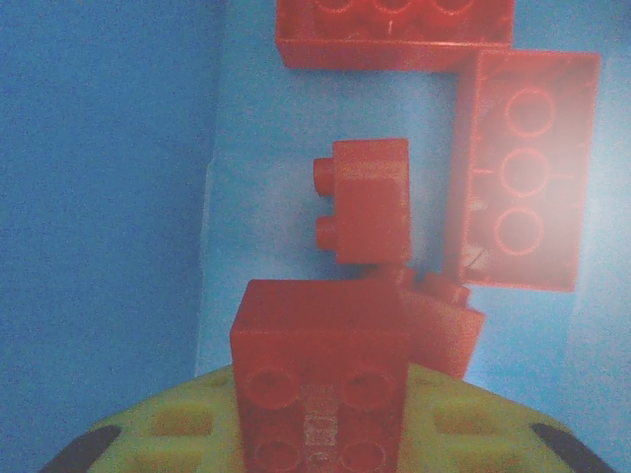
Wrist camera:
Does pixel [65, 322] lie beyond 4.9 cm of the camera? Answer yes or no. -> yes
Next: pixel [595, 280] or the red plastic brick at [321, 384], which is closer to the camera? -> The nearer one is the red plastic brick at [321, 384].
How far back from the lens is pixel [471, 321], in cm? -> 10.3 cm or so.
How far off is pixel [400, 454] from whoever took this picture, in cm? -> Somewhere near 7.0 cm.
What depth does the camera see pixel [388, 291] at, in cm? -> Its depth is about 7.2 cm.
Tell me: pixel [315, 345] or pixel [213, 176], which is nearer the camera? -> It looks like pixel [315, 345] is nearer.
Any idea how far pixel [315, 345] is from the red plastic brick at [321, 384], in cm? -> ~0.8 cm
